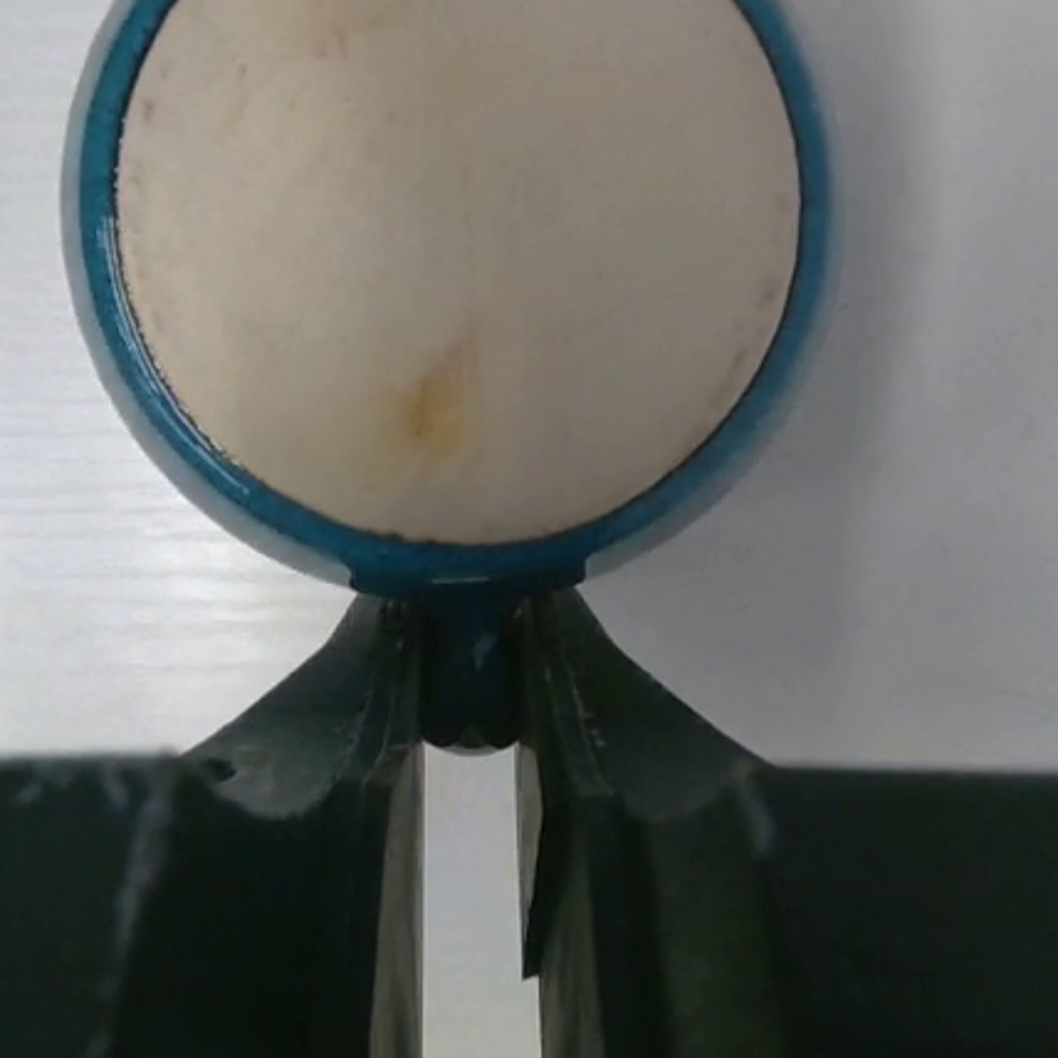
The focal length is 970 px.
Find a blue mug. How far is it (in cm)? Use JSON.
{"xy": [448, 196], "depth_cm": 9.5}
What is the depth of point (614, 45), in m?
0.094
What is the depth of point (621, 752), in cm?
7.8
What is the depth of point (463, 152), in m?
0.095
